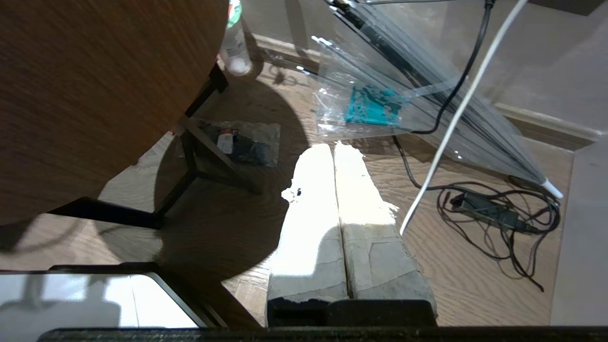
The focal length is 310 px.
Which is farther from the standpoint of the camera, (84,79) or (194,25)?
(194,25)

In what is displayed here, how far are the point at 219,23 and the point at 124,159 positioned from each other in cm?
13.0

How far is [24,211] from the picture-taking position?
0.216 m

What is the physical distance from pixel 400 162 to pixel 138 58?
0.586m

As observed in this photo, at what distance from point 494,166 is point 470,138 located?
9.6cm

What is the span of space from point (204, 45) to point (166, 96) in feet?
0.159

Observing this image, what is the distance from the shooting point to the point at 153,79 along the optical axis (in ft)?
0.666

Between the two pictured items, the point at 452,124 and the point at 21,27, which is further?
the point at 452,124

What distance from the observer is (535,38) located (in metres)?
0.451

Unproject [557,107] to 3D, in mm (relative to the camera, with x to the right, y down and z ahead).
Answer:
(492, -127, 578)

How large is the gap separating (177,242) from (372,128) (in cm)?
47.7

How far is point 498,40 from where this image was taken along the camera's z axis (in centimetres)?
31.2

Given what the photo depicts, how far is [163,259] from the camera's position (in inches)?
26.13

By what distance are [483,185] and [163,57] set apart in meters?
0.678

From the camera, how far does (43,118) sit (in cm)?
16.3

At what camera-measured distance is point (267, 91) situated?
0.739m

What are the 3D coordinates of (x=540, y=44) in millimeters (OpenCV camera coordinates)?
(364, -196, 459)

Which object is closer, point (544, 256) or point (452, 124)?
point (452, 124)

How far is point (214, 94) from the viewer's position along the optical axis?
2.440 ft

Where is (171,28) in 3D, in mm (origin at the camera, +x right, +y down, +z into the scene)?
(-84, -92, 193)

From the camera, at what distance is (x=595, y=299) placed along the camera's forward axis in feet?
1.720

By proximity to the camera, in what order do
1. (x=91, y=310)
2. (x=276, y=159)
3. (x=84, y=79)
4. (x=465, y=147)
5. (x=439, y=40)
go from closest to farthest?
(x=84, y=79) < (x=91, y=310) < (x=439, y=40) < (x=465, y=147) < (x=276, y=159)

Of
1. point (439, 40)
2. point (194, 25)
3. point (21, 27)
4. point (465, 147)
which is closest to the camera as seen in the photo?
point (21, 27)
